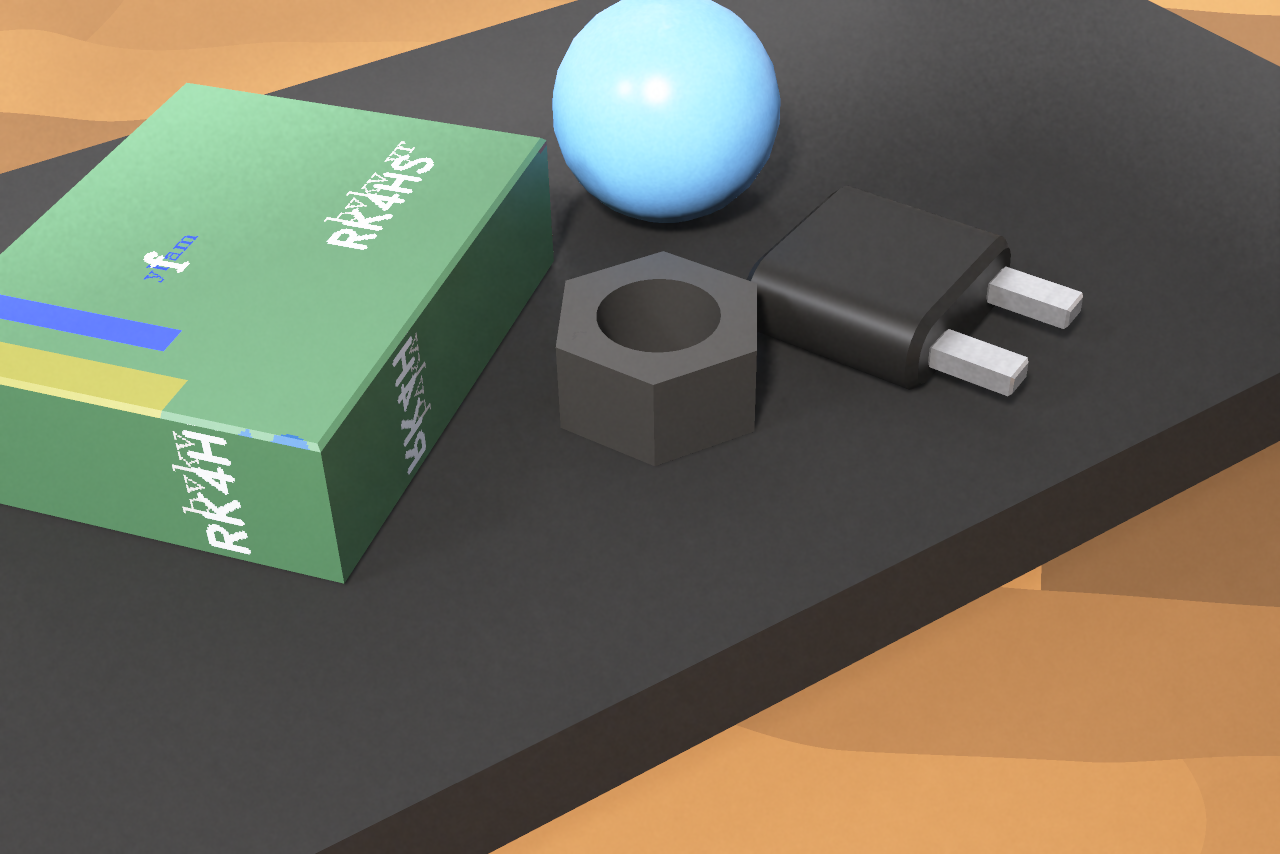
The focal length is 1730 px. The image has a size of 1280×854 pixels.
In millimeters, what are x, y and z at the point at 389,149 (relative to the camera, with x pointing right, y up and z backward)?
(-44, 49, -304)

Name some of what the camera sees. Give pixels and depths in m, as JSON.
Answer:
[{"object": "ball", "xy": [666, 108], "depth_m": 0.305}, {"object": "plug", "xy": [900, 292], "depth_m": 0.289}]

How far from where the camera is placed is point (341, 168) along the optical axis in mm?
300

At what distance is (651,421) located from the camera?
0.27 meters

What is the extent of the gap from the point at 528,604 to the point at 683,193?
9.3 cm

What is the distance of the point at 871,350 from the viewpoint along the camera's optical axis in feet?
0.94

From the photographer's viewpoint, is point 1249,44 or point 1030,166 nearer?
point 1030,166

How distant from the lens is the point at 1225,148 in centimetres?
35.2

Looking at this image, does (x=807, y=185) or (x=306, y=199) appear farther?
(x=807, y=185)

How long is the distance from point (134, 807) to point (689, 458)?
0.10m

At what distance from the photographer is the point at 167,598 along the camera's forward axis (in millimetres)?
259

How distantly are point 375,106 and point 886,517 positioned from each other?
6.40 inches

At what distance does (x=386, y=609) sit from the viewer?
256mm

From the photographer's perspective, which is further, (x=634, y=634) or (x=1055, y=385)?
(x=1055, y=385)

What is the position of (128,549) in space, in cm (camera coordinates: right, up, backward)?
(-7.9, -1.9, -26.7)

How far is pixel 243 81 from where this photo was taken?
41.9 centimetres

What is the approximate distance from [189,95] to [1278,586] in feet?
0.69

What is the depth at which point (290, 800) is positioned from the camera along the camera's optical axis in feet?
0.75
